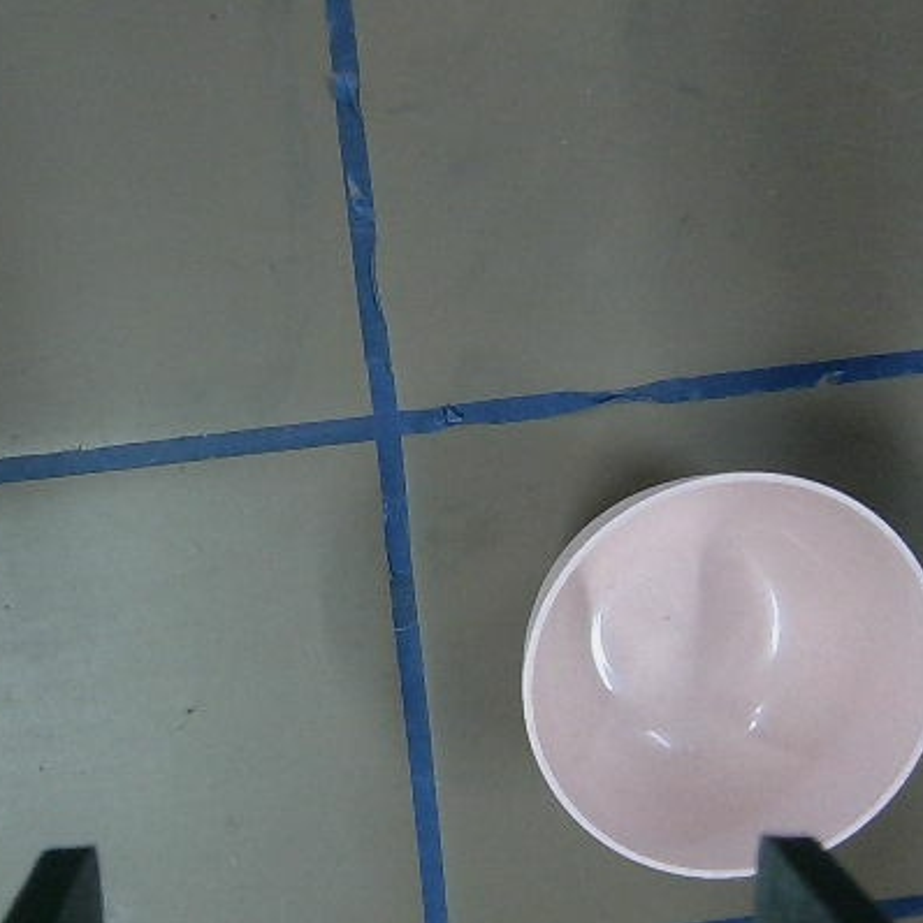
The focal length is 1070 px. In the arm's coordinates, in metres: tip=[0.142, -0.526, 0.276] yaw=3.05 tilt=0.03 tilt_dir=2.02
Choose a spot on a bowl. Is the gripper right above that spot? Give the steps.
Bowl: at (736, 664)
Going straight down, the gripper lands at: (364, 544)
Offset right in the image ≈ 0.153 m
Offset up in the image ≈ -0.054 m
Image right, in the arm's axes = (cos(yaw), sin(yaw)) = (cos(3.05), sin(3.05)) = (-0.996, 0.091)
Image up, in the arm's axes = (-sin(yaw), cos(yaw)) = (-0.091, -0.996)
Move = offset right * image right + offset up * image up = 0.153 * (-0.996, 0.091) + (-0.054) * (-0.091, -0.996) = (-0.147, 0.068) m
New position = tip + move = (0.142, -0.526) + (-0.147, 0.068) = (-0.005, -0.458) m
Length of the move = sqrt((-0.147)^2 + 0.068^2) = 0.162 m
Lined up (within 0.02 m)? 0.162 >= 0.02, so no
